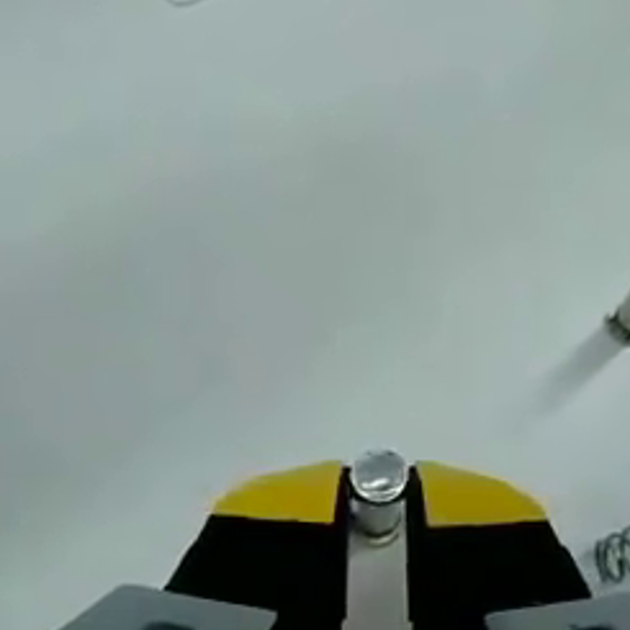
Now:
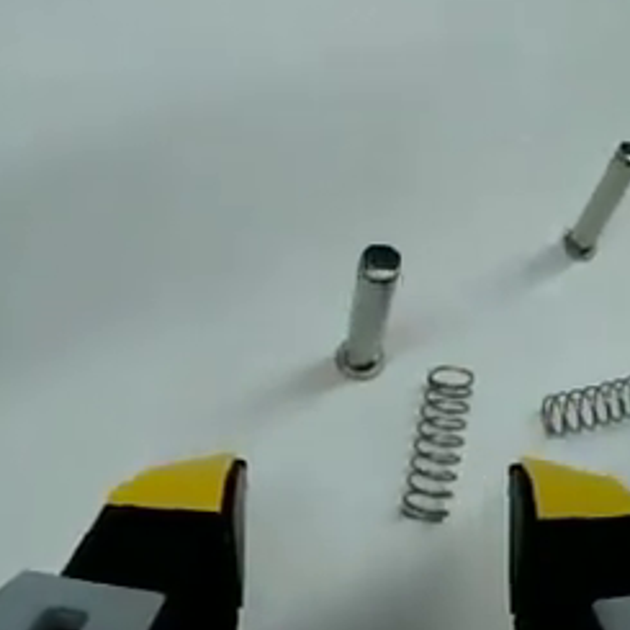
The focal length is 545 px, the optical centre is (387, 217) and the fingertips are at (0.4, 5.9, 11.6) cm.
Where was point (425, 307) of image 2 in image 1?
[468, 423]
